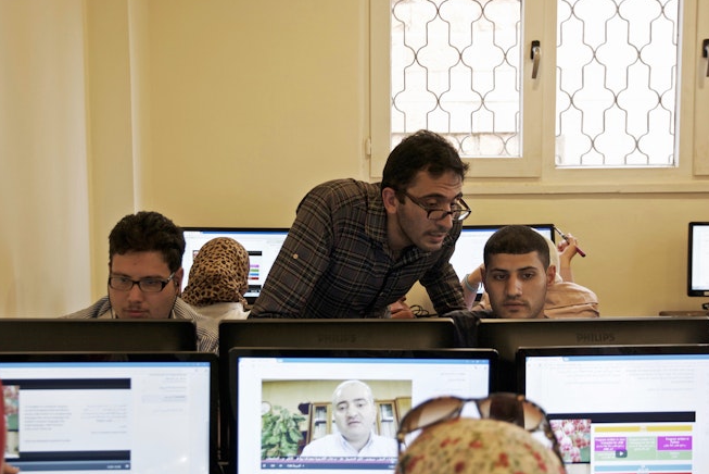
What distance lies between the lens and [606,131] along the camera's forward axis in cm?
428

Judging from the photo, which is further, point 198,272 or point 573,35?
point 573,35

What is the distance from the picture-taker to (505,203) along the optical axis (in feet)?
13.7

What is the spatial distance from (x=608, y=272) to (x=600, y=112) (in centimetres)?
84

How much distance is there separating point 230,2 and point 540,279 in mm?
2462

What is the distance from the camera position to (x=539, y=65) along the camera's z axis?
4166mm

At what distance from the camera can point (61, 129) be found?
3.05 metres

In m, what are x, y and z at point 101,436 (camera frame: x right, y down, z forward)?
(-0.47, 0.37, 1.49)

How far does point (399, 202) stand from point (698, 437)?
105 centimetres

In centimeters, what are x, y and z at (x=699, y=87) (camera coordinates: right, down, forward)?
(178, -77, 419)

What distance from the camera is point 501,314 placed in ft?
7.60

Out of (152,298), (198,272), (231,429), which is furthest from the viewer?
(198,272)

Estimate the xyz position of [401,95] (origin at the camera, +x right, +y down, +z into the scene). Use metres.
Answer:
(0.24, -0.74, 4.22)

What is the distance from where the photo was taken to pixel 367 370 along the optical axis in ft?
4.94

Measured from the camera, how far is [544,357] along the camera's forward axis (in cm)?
152

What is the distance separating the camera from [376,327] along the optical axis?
1645 millimetres

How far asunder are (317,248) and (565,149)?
2.36 metres

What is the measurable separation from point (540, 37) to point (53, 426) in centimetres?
336

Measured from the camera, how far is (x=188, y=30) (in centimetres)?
408

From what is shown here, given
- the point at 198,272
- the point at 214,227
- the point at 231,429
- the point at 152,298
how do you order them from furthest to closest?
the point at 214,227 > the point at 198,272 > the point at 152,298 > the point at 231,429

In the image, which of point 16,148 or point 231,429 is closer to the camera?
point 231,429
